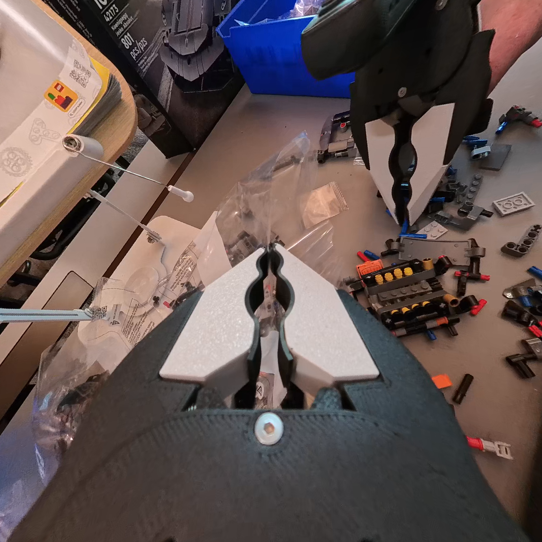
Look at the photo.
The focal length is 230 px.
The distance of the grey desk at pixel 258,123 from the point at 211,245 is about 0.24 metres.
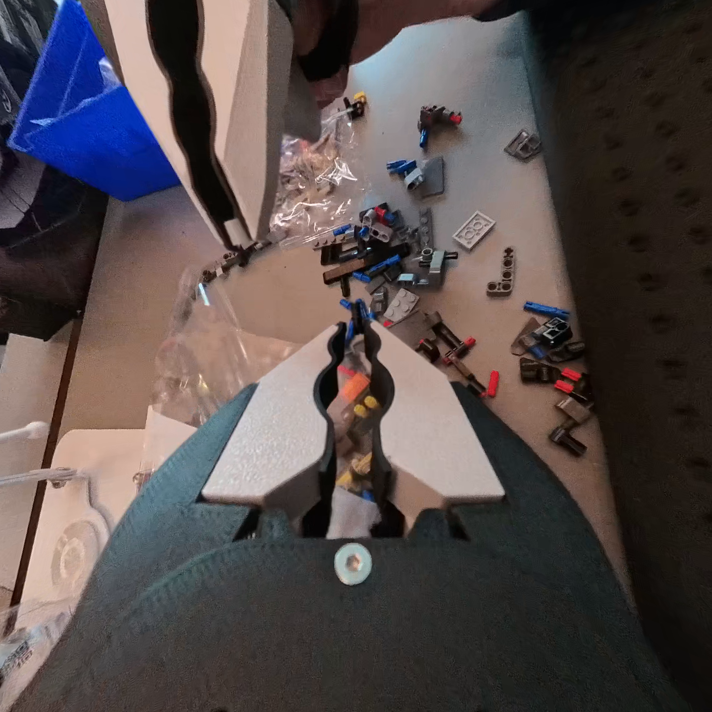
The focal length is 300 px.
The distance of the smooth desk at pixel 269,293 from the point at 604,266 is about 0.24 metres.
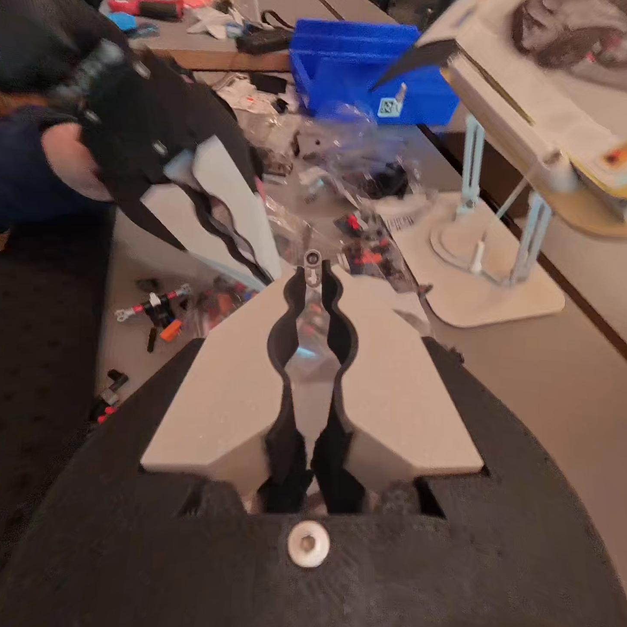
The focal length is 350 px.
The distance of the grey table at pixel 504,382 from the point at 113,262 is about 0.42 metres.
